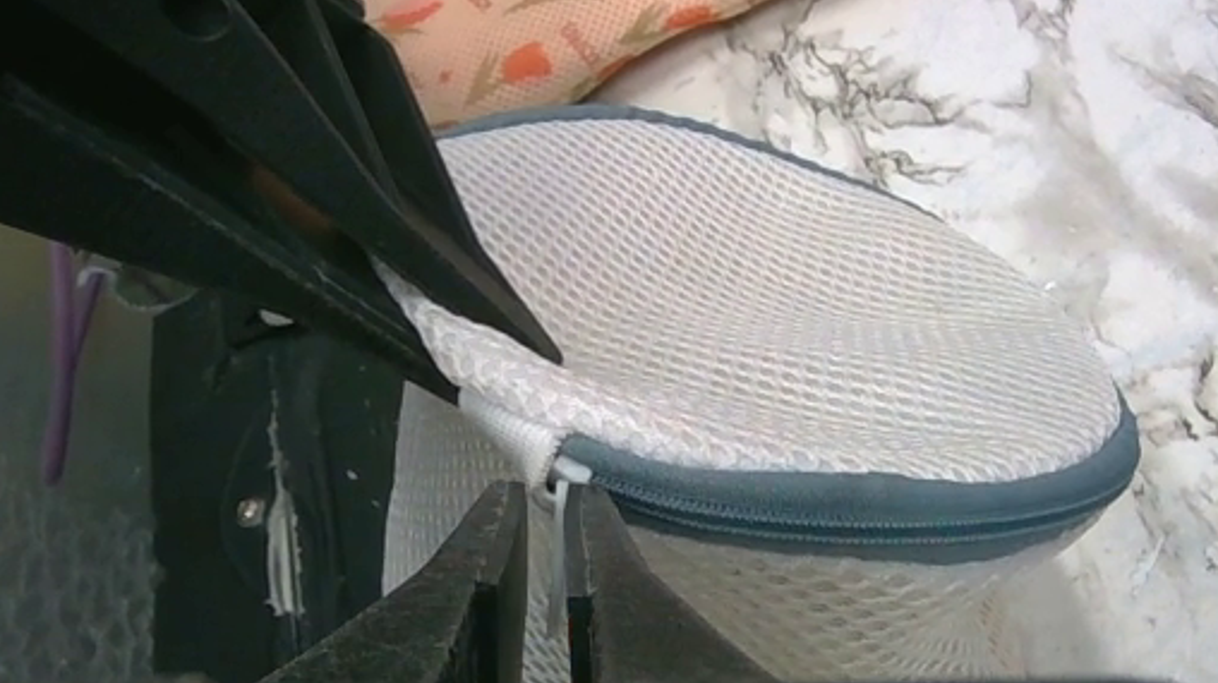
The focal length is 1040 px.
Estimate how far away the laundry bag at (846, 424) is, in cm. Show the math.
True size: about 11.5 cm
Endpoints: (419, 328), (1125, 488)
Apparent size = sqrt((1125 - 419)^2 + (488 - 328)^2) = 724 px
Distance from the camera = focal length * true size / apparent size = 1040 * 11.5 / 724 = 16.5 cm
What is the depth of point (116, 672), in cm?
39.3
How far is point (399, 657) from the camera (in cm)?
8.4
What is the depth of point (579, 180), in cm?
21.6
